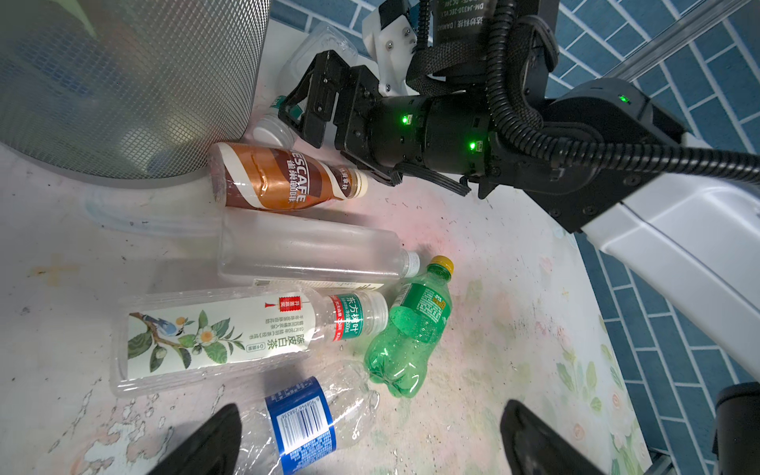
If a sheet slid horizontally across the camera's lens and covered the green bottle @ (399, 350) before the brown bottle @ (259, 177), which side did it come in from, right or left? right
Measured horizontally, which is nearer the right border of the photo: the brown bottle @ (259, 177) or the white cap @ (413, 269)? the white cap
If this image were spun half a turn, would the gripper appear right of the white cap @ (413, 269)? yes
